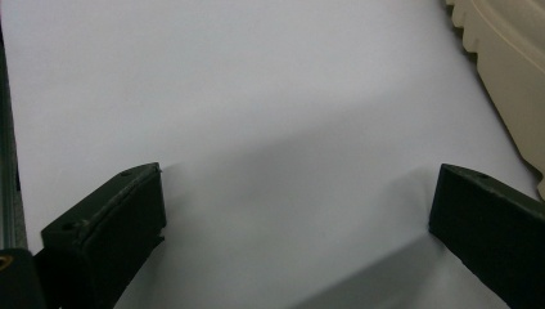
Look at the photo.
In the depth comparison of point x=481, y=245 and point x=26, y=262, the closer one is point x=26, y=262.
Judging by eye, point x=244, y=219 is 107 mm from the camera.
The direct distance between point x=158, y=49 and point x=26, y=262 works out to 117 mm.
In camera coordinates, point x=166, y=222 has a depth of 92 mm.
The distance of point x=166, y=222 from point x=324, y=214 is about 57 mm.
In this image, the depth of point x=98, y=103 is roughly 129 mm.
Of point x=158, y=49 and point x=324, y=214, nearest the camera position is point x=324, y=214.
Going straight from point x=98, y=103 to point x=481, y=245 covers 155 mm.
